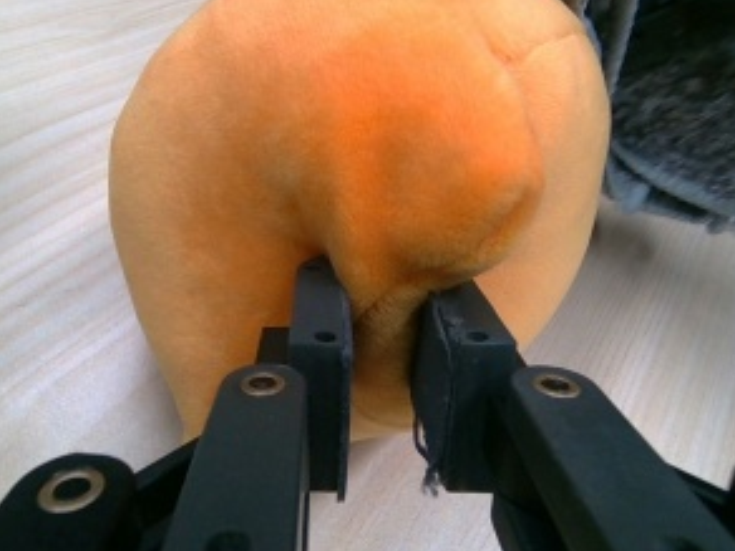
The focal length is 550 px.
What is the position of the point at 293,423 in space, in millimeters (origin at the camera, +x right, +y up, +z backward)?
(-9, -17, -63)

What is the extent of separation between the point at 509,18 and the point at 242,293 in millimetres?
70

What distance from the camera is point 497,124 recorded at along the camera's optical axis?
0.087 m

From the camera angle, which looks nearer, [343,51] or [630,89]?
[343,51]

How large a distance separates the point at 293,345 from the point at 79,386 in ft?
0.329

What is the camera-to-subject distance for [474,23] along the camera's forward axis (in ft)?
0.321

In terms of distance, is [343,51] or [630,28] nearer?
[343,51]

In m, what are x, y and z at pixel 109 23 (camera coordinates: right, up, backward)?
(-0.129, 0.126, -0.264)

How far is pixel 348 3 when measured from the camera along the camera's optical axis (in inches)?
3.45

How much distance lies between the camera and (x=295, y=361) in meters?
0.077

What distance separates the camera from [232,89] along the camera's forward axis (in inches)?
3.45

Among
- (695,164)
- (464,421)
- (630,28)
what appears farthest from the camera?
(695,164)

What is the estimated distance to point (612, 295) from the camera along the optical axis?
0.225 meters

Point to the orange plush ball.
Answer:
(363, 134)

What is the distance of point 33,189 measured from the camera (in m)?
0.185

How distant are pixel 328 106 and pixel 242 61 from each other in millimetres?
15

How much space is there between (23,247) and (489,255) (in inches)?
6.02

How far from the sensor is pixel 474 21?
9.8cm
